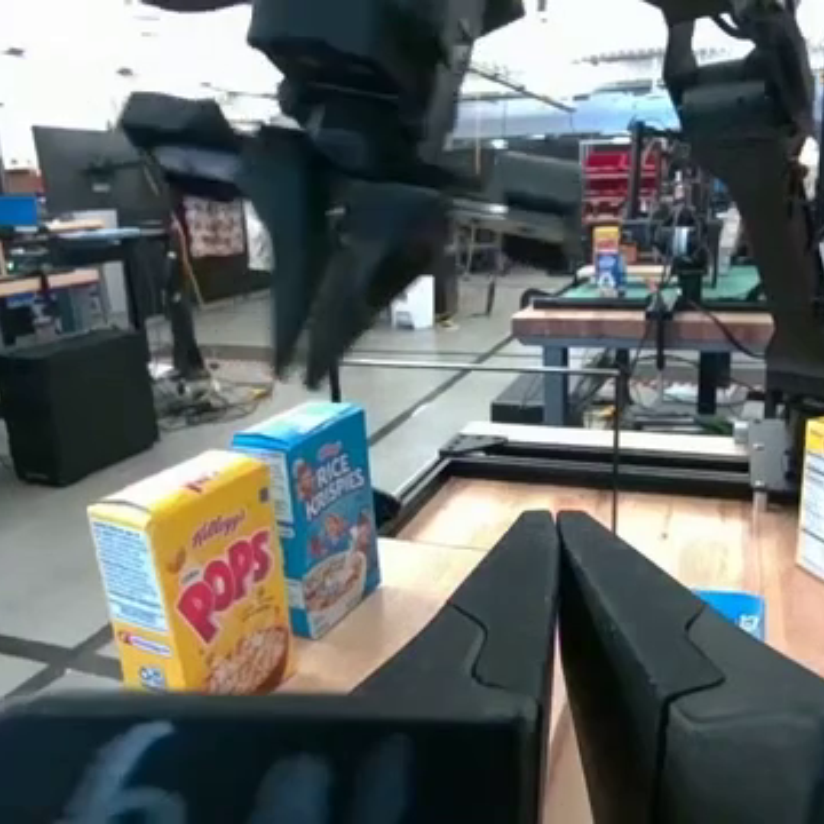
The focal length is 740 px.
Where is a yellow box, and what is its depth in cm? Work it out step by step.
Pixel: (186, 545)
Endpoints: (106, 590), (281, 565)
Span in the image = √((281 − 106)² + (590 − 565)²) = 177 px
Actual span ≈ 8.2 cm
Distance = focal length × actual span ÷ span in the image = 740 × 8.2 ÷ 177 = 34.3 cm
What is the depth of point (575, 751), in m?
0.403
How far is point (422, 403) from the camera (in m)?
4.046
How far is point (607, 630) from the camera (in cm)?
7.5
